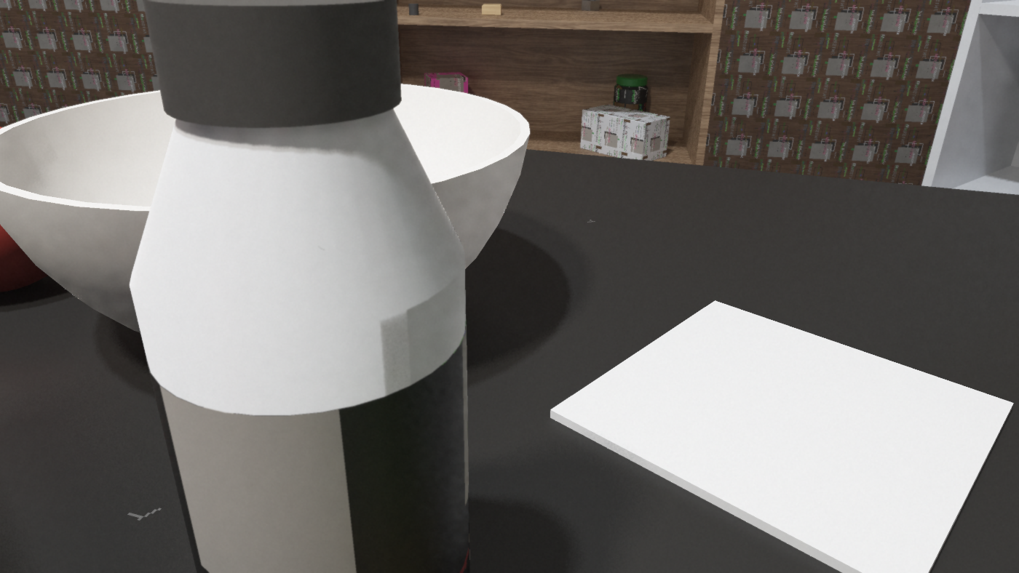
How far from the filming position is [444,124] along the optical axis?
0.977ft

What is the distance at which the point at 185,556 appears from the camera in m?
0.158

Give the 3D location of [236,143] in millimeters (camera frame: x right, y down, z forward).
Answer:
(-32, -17, 84)

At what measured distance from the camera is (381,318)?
0.089 metres

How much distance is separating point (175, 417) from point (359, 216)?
37 millimetres

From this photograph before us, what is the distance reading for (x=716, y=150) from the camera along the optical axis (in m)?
3.213

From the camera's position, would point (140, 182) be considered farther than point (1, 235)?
Yes

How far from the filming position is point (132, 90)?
3450mm

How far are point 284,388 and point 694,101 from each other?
51.30 inches

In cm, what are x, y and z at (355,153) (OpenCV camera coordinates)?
(-1.9, -1.6, 8.8)

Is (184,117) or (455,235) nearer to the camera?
(184,117)

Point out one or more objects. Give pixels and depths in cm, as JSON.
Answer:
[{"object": "tile", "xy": [798, 436], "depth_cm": 19.5}]

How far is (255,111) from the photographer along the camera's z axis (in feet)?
0.268

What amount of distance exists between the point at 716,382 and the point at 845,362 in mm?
46

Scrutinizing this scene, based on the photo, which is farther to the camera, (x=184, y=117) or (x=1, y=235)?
(x=1, y=235)

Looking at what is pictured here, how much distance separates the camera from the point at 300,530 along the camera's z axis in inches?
3.85

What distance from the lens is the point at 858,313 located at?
266mm

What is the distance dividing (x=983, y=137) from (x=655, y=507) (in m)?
1.107
